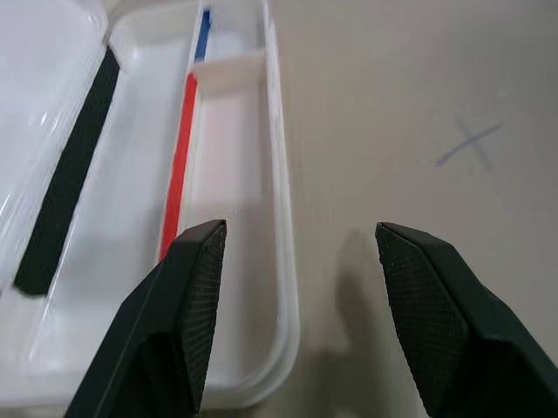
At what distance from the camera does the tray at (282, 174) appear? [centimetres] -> approx. 12.9 centimetres
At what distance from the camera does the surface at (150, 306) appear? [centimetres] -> approx. 6.4 centimetres
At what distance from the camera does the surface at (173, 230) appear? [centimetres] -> approx. 12.9 centimetres
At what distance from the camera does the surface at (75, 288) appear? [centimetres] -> approx. 13.2 centimetres
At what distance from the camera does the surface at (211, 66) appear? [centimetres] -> approx. 17.5 centimetres
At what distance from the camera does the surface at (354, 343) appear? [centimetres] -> approx. 10.2 centimetres
